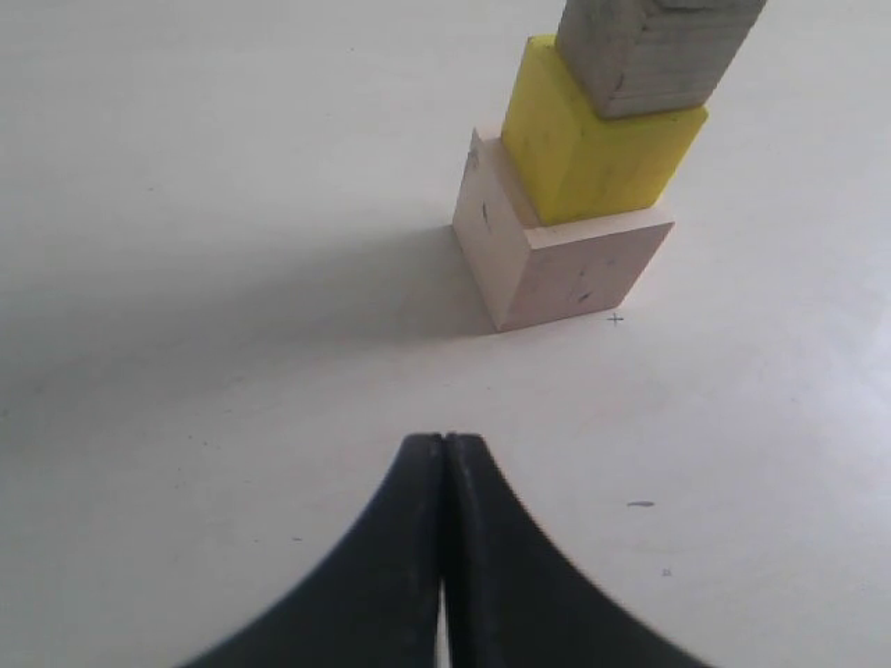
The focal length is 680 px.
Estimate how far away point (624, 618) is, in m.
0.068
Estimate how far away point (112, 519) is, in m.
0.295
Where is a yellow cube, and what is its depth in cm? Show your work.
Position in the image: (586, 166)
Edge pixels: (509, 111), (665, 185)
Apparent size = sqrt((665 - 509)^2 + (185 - 111)^2) = 173 px
True size: about 8.1 cm
Depth = focal length * true size / apparent size = 680 * 8.1 / 173 = 31.8 cm
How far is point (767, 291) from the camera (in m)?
0.425
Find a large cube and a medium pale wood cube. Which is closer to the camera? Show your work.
Large cube: pixel (645, 56), depth: about 25.1 cm
Medium pale wood cube: pixel (539, 274), depth: about 33.5 cm
Comparison: 25.1 < 33.5
Answer: large cube
